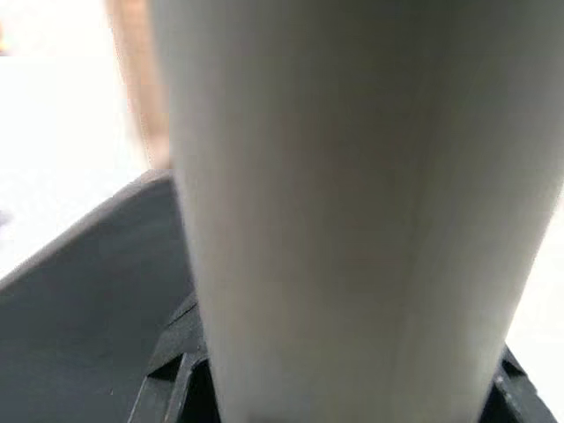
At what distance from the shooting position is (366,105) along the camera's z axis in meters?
0.04

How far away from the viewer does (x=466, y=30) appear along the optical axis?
36 millimetres

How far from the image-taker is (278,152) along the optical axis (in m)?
0.04

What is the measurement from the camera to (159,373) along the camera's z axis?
0.206 ft

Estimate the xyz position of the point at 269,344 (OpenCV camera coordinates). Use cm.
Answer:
(-0.2, 2.1, 5.6)

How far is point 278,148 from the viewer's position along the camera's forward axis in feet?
0.14

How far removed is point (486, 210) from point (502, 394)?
0.126ft

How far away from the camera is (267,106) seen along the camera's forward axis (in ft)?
0.13

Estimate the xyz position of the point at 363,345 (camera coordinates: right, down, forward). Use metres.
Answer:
(0.012, 0.020, 0.052)

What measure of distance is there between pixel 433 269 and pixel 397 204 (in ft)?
0.04

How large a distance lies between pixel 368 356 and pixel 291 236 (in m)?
0.02

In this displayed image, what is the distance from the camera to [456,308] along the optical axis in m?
0.05

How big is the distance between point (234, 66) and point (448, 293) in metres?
0.04

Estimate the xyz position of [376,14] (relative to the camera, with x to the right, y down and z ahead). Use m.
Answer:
(0.010, -0.020, 0.036)

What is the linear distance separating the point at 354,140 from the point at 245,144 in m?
0.01

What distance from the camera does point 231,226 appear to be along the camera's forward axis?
49mm

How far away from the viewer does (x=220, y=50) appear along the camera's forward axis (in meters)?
0.04

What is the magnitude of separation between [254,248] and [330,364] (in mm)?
22
